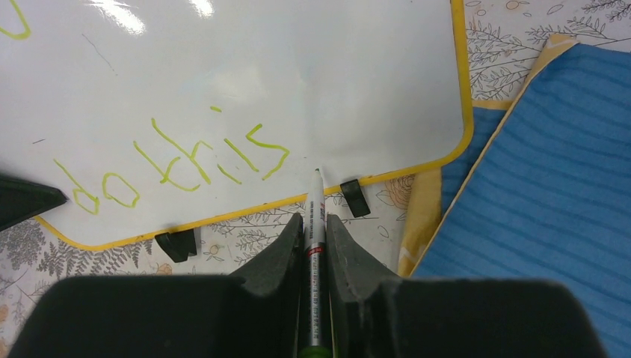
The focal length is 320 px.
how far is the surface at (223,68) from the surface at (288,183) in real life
0.089 metres.
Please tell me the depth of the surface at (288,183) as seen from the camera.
0.233 metres.
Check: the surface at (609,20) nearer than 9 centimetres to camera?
No.
